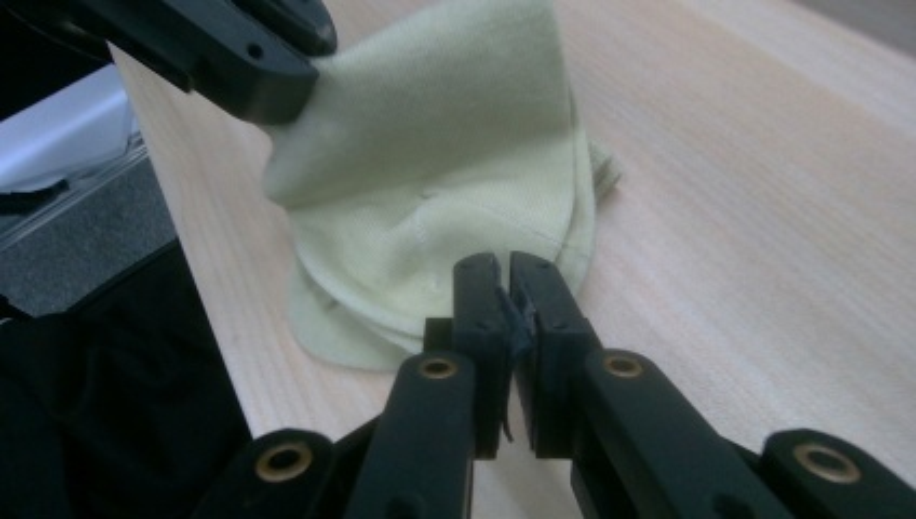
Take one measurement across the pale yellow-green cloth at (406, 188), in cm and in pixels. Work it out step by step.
True size: about 7.6 cm
Edges: (294, 233), (577, 121)
Apparent size = sqrt((577 - 294)^2 + (233 - 121)^2) = 304 px
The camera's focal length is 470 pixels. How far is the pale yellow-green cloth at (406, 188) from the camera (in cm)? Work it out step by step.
Depth = focal length * true size / apparent size = 470 * 7.6 / 304 = 11.8 cm
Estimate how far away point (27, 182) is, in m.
1.002
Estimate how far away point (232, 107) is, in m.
0.092
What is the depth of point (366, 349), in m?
0.127
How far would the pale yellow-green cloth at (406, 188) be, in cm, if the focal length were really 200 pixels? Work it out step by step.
Depth = focal length * true size / apparent size = 200 * 7.6 / 304 = 5.0 cm
